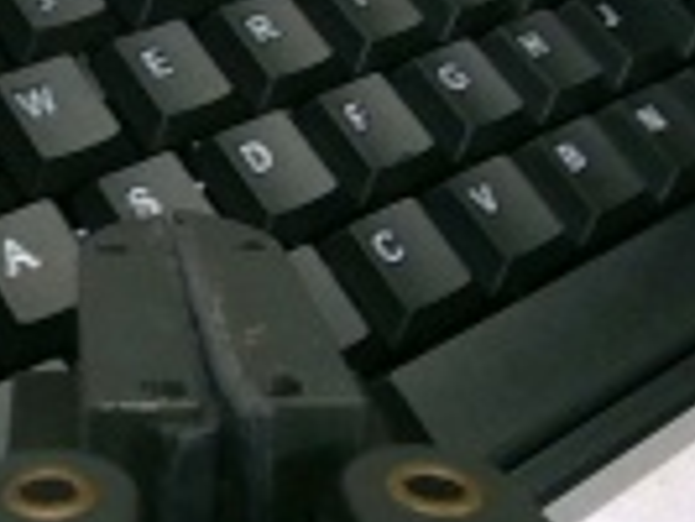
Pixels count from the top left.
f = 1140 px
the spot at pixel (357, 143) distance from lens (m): 0.16
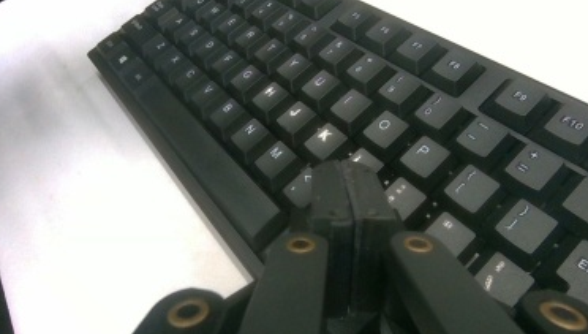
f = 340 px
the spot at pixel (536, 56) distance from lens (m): 0.16
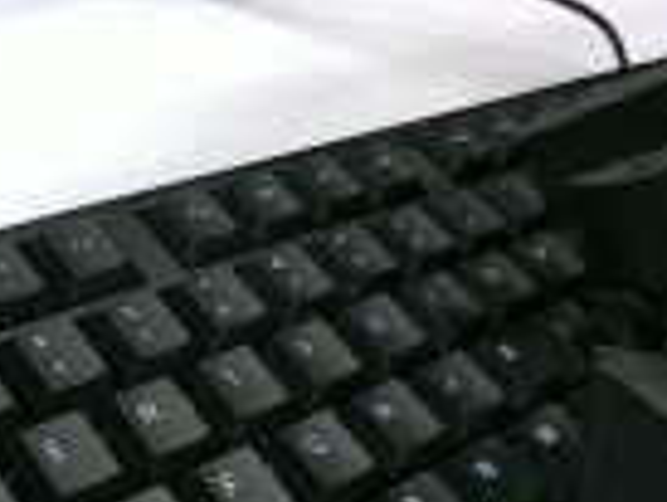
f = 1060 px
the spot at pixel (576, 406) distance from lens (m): 0.22
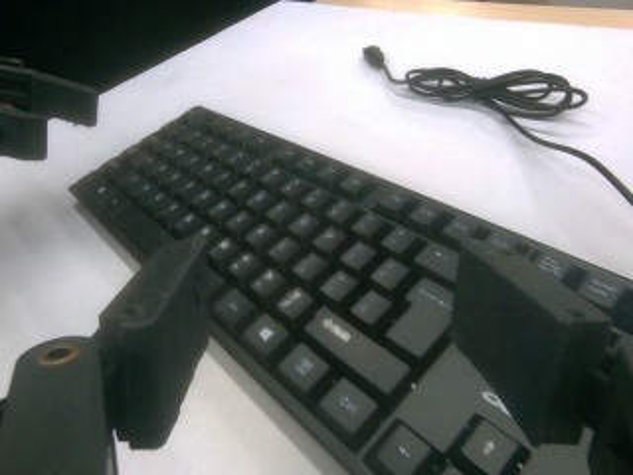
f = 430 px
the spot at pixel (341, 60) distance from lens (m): 0.42
